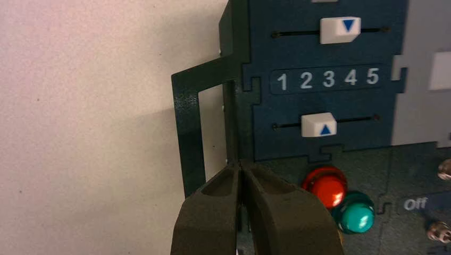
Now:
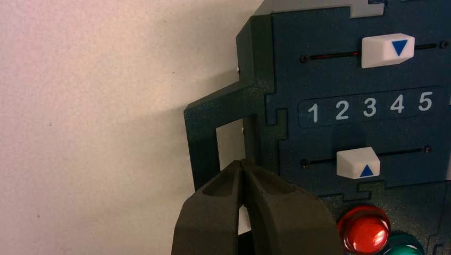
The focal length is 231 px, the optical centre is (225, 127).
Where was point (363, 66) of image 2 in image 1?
[321, 42]
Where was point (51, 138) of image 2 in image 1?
[38, 114]
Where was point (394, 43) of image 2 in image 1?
[344, 21]
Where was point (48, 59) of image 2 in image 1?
[39, 36]
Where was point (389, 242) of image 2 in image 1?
[346, 199]
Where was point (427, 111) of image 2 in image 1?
[375, 85]
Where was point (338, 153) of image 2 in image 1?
[302, 116]
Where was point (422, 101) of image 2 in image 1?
[370, 75]
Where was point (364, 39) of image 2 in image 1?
[321, 19]
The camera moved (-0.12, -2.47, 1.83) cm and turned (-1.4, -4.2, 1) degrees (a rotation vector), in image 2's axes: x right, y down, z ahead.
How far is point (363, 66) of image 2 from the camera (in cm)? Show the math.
Same point in image 1: (321, 42)
Lens distortion: small
With the camera's turn undone = (321, 42) rotated by (1.4, 4.2, -1) degrees = (341, 31)
Shift in y = 31 - 66 = -35 px
Pixels from centre = 31 - 127 = -96 px
Depth = (focal length · move down - pixels from centre · move ahead) / shift = (231 · (-2.47) - (-96) · 1.83) / (-35) = (-570.57 - (-175.68)) / (-35) = -394.89 / (-35) = 11.3 cm
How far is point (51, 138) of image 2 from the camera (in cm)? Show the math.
Same point in image 1: (38, 114)
Lens distortion: small
With the camera's turn undone = (38, 114) rotated by (1.4, 4.2, -1) degrees = (64, 112)
Shift in y = 112 - 138 = -26 px
Pixels from centre = 112 - 127 = -15 px
Depth = (focal length · move down - pixels from centre · move ahead) / shift = (231 · (-2.47) - (-15) · 1.83) / (-26) = (-570.57 - (-27.45)) / (-26) = -543.12 / (-26) = 20.9 cm
